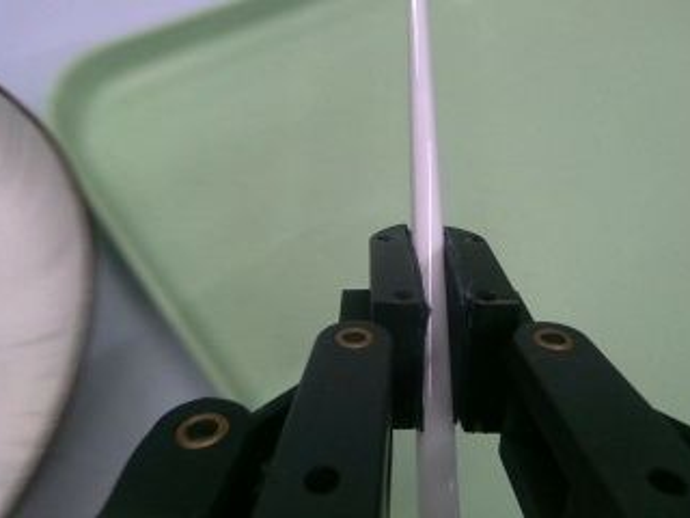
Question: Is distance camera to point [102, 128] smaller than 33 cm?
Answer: Yes.

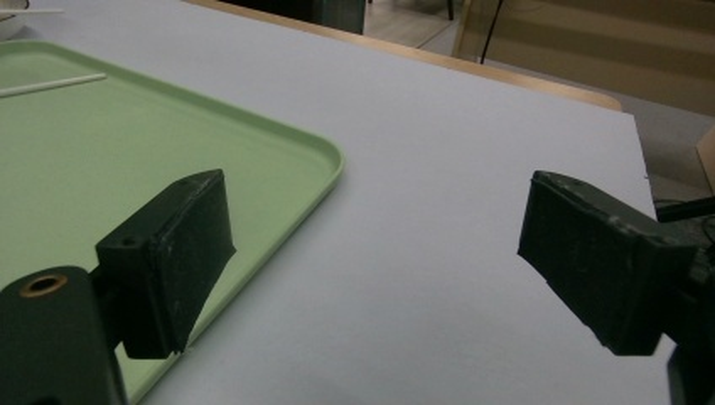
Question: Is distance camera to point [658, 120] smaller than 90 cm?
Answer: No.

